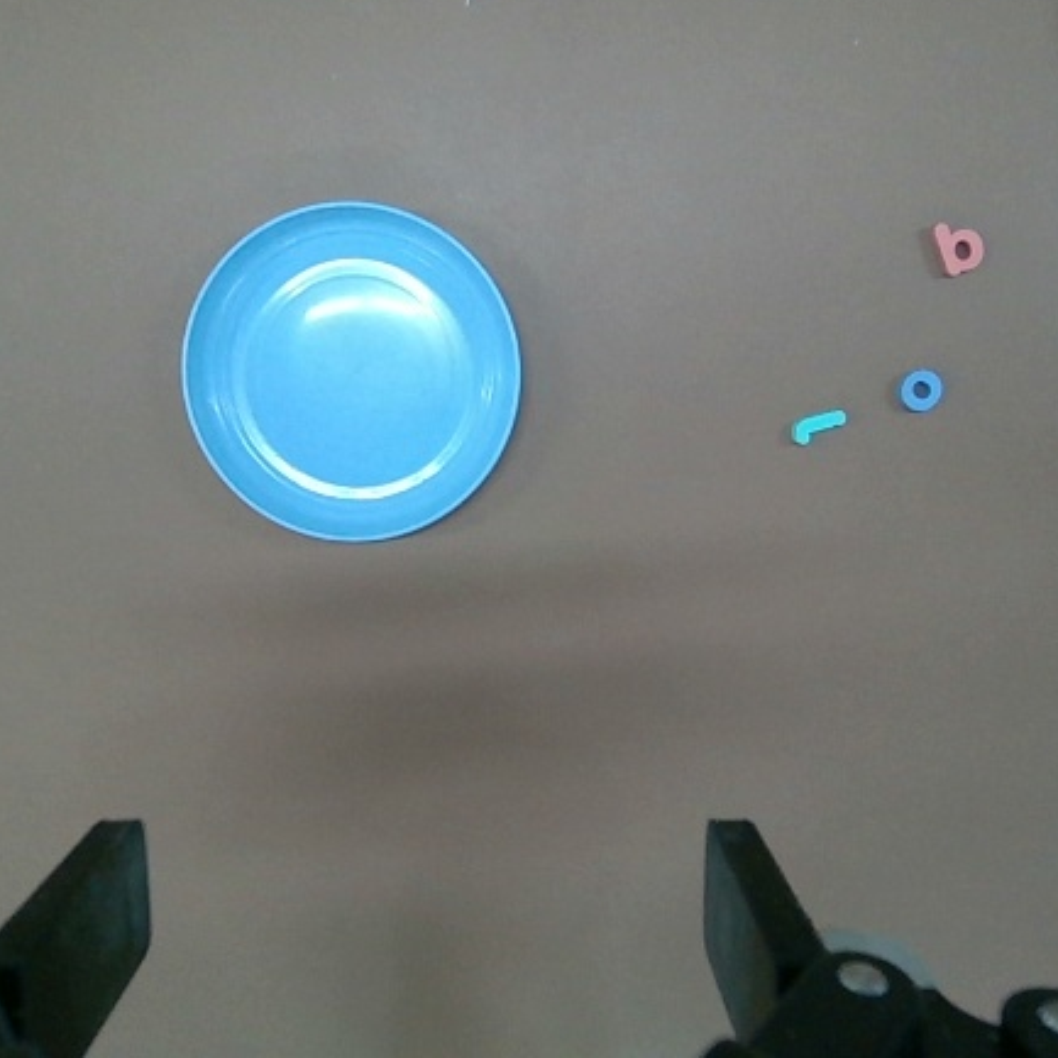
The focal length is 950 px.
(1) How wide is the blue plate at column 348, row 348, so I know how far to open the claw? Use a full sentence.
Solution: The estimated width of the blue plate at column 348, row 348 is 196 mm.
